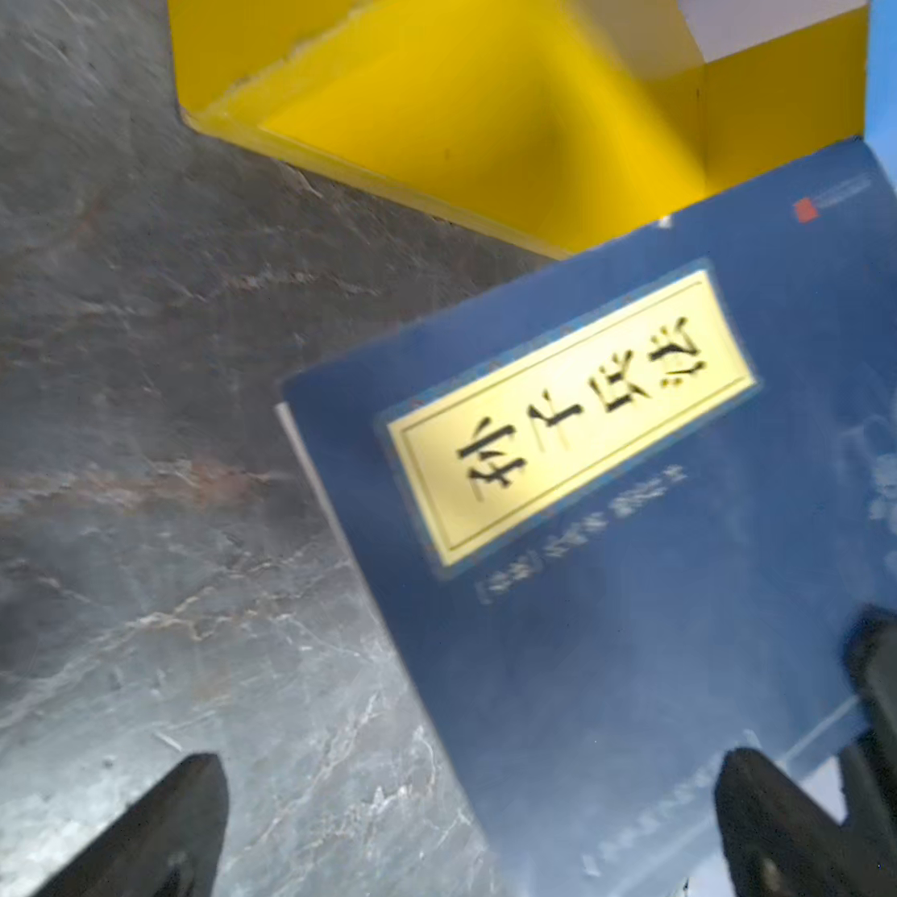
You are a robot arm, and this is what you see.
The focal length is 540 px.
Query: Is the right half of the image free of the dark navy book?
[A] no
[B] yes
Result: A
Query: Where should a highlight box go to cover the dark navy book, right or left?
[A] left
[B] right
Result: B
